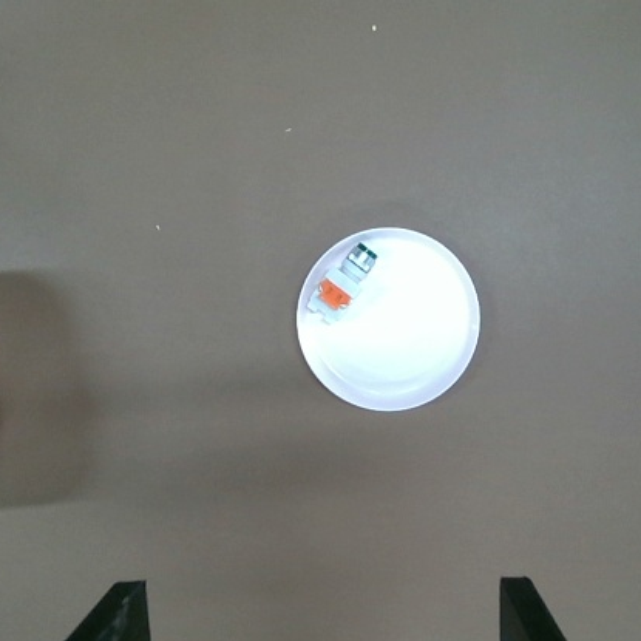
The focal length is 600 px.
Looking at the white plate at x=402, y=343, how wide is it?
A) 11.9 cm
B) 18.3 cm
B

